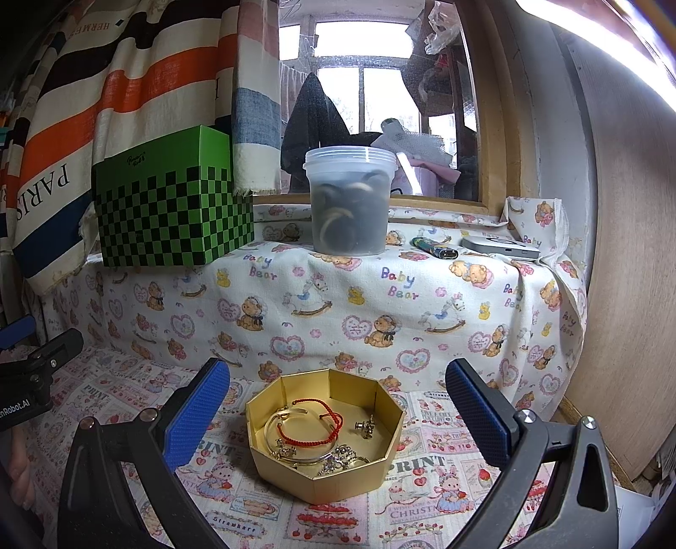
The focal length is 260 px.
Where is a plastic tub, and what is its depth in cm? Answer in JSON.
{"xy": [350, 180], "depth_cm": 22.2}
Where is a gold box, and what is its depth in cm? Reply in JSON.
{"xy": [350, 395], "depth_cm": 23.9}
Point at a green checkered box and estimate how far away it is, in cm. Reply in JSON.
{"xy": [167, 205], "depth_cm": 19.8}
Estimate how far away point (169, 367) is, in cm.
27.3
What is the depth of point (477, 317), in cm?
22.9
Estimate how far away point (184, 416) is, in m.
0.065
